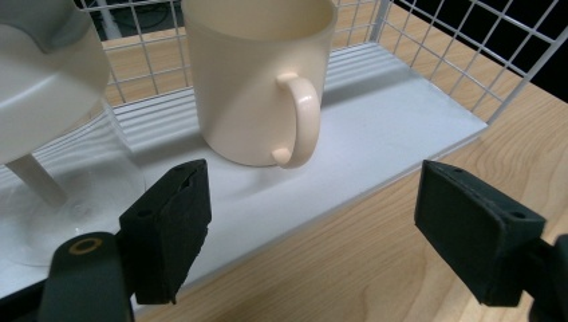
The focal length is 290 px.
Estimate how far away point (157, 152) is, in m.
0.198
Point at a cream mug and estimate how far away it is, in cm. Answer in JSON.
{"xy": [255, 81], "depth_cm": 14.3}
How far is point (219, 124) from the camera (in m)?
0.173
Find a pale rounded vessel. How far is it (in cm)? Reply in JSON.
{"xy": [40, 74], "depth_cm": 8.1}
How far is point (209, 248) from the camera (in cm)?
16.1
